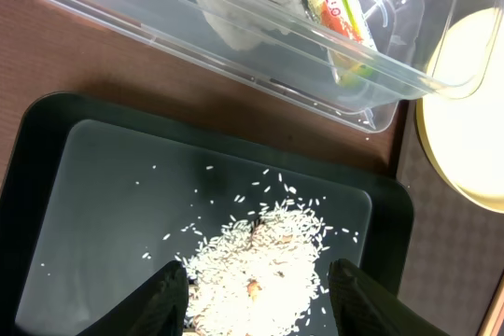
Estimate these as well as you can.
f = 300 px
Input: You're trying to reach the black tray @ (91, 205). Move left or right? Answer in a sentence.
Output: To reach the black tray, the hand has to go left.
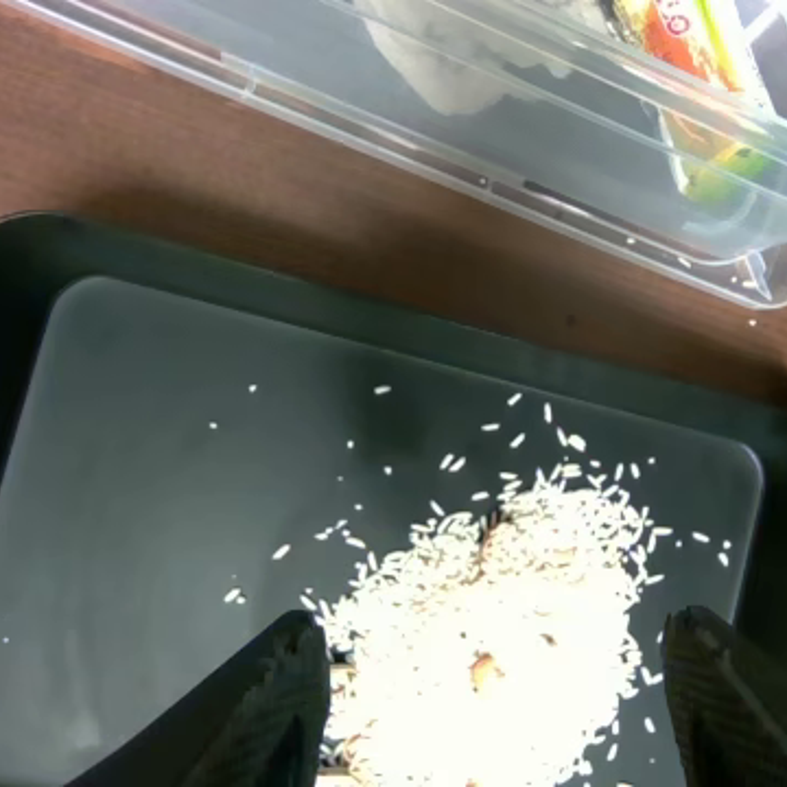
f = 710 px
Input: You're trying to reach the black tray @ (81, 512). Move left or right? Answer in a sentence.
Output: To reach the black tray, the hand has to go left.
